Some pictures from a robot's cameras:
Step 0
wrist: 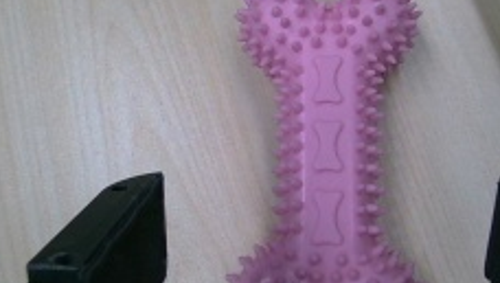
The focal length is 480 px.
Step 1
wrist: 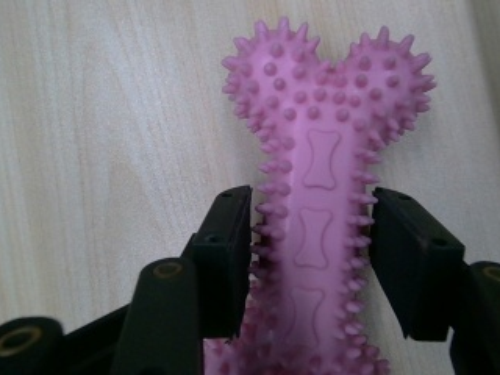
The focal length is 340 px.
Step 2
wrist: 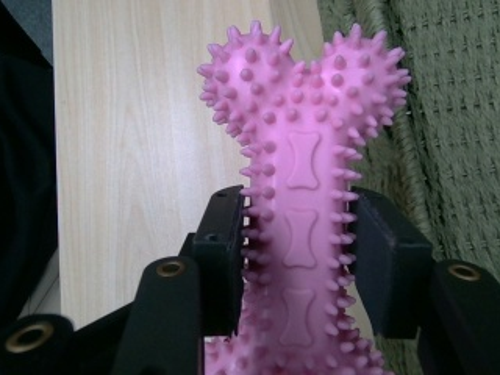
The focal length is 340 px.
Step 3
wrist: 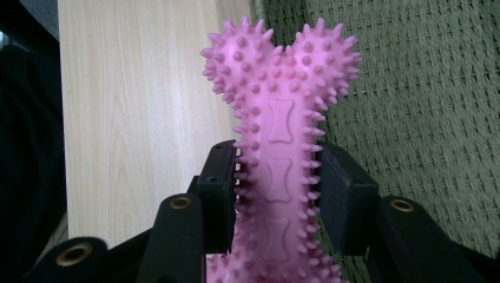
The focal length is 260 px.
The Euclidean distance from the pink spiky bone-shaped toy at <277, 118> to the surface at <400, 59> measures 25 cm.
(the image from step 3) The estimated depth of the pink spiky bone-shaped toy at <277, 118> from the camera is 8 cm.
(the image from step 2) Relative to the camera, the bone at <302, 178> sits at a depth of 8 cm.
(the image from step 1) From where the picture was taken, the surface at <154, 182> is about 12 cm away.
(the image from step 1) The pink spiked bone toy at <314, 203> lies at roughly 8 cm from the camera.
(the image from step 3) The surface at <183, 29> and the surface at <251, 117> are 27 cm apart.
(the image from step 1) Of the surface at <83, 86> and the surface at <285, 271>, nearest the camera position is the surface at <285, 271>.
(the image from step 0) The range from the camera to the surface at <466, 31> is 17 cm.
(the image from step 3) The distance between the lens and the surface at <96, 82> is 31 cm.
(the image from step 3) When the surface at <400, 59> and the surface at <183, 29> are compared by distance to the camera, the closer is the surface at <400, 59>.
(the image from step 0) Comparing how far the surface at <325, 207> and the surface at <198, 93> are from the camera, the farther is the surface at <198, 93>.
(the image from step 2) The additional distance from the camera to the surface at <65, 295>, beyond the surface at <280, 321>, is 20 cm.
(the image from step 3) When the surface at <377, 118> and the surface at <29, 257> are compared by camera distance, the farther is the surface at <29, 257>.
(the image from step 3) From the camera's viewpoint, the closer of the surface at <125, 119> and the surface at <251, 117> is the surface at <251, 117>.
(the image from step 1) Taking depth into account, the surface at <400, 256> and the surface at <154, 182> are 8 cm apart.
